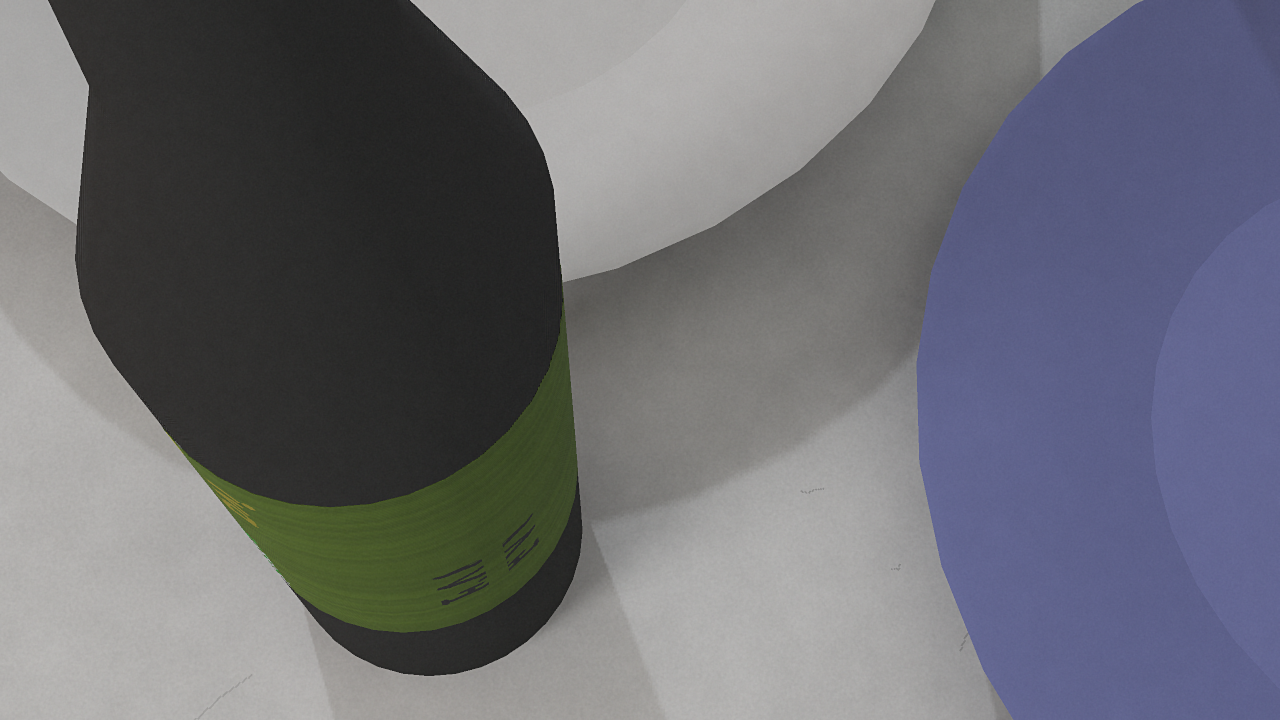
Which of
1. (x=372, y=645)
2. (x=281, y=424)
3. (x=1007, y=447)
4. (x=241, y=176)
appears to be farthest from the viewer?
(x=1007, y=447)

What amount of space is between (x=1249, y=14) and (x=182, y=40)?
0.289 meters

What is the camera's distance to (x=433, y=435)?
0.195 meters

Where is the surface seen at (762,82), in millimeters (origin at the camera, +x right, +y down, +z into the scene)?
(27, -61, 350)

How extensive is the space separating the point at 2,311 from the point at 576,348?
0.125 metres

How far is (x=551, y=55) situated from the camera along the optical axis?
0.366 meters

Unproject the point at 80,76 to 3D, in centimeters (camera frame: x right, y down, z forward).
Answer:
(-12.4, -6.3, 35.2)

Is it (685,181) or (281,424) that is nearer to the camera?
(281,424)

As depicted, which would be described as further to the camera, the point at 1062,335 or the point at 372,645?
the point at 1062,335

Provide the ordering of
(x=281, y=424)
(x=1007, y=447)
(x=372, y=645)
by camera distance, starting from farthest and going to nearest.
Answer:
1. (x=1007, y=447)
2. (x=372, y=645)
3. (x=281, y=424)

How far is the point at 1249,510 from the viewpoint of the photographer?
1.070 feet

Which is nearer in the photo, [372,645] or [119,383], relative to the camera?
[372,645]

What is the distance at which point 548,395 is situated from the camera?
0.224 meters

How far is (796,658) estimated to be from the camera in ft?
1.042

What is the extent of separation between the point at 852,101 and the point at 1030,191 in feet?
0.141

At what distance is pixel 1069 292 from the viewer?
336 mm

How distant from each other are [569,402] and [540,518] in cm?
2.2

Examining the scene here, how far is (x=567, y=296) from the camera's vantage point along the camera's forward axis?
0.347m

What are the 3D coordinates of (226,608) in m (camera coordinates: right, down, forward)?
(-0.083, 0.050, 0.320)

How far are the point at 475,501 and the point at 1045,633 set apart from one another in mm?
133

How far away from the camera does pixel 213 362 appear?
17.8cm

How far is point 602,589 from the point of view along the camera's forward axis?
32.3 centimetres

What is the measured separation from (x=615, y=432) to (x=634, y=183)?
5.3 centimetres
